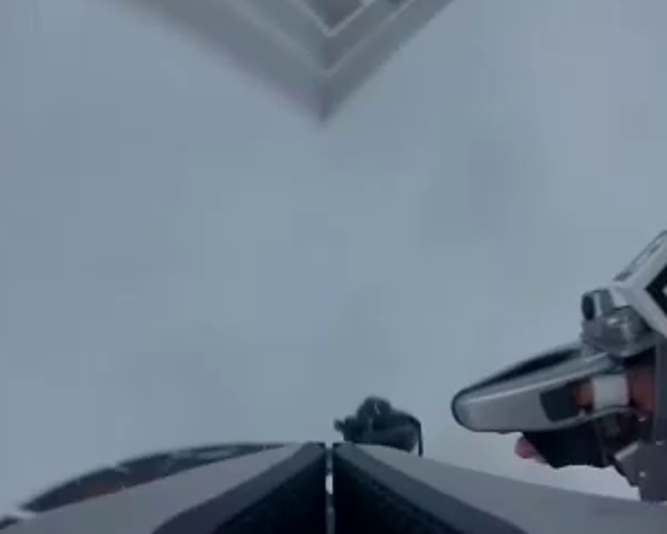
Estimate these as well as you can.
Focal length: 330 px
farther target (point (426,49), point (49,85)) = point (426,49)
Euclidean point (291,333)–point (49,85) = 80 centimetres
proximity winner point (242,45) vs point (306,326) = point (242,45)
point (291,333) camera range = 94 centimetres
